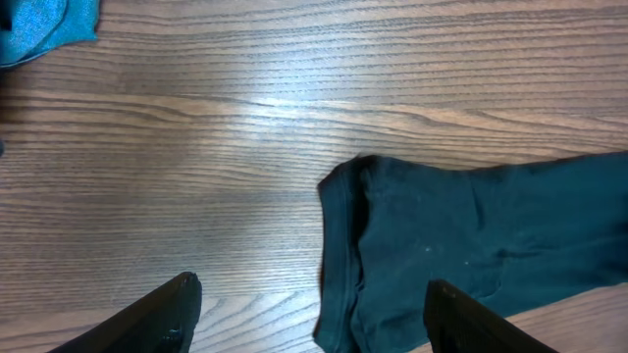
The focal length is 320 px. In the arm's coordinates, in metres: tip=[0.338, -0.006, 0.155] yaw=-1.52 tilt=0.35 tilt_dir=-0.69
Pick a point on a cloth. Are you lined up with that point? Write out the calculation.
Cloth: pixel (508, 229)
Spot straight below the gripper: (263, 179)
Error right in the image ≈ 0.231 m
Error up in the image ≈ -0.056 m
Image right, in the arm's axes = (cos(yaw), sin(yaw)) = (cos(-1.52), sin(-1.52)) = (0.051, -0.999)
Image up, in the arm's axes = (-sin(yaw), cos(yaw)) = (0.999, 0.051)
Move = error right × image right + error up × image up = 0.231 × (0.051, -0.999) + (-0.056) × (0.999, 0.051) = (-0.044, -0.234) m
Target = tip + move = (0.338, -0.006) + (-0.044, -0.234) = (0.294, -0.240) m
Distance to move = √((-0.044)² + (-0.234)²) = 0.238 m
Lined up (within 0.02 m)? 0.238 ≥ 0.02, so no
